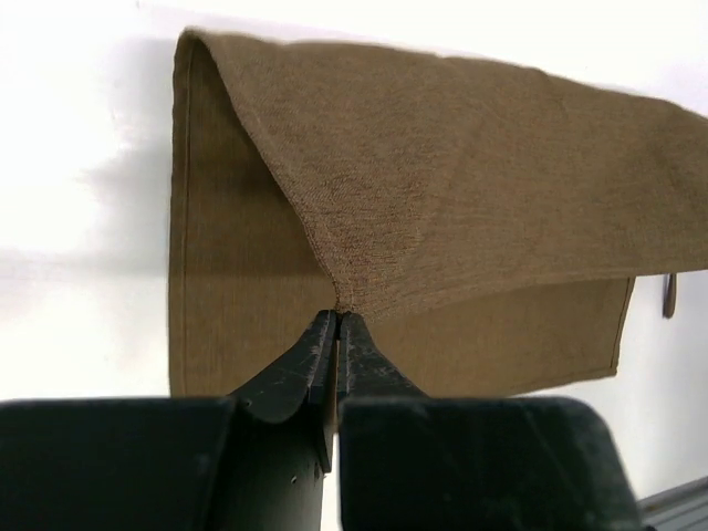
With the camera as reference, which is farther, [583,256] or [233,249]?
[583,256]

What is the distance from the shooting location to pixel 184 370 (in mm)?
274

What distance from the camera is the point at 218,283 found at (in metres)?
0.27

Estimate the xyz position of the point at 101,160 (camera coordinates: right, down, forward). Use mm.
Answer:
(-144, -62, 241)

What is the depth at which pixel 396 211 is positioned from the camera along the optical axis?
0.730 ft

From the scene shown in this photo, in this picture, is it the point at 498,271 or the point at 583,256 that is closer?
the point at 498,271

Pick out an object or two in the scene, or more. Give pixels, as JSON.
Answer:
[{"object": "napkin", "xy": [444, 188]}]

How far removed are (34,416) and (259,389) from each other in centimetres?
5.0

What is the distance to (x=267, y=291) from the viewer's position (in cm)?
28.0

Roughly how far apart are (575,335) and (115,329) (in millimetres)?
408

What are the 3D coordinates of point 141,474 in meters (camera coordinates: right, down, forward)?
(-0.015, 0.014, 0.030)

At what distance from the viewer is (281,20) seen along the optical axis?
0.27m

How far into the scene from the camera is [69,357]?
253 mm

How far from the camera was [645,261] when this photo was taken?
0.32 m

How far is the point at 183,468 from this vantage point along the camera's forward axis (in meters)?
0.03

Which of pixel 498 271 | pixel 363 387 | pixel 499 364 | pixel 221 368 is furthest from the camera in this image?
pixel 499 364

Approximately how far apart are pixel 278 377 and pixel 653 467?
0.70 metres

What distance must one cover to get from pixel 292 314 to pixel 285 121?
0.409 ft
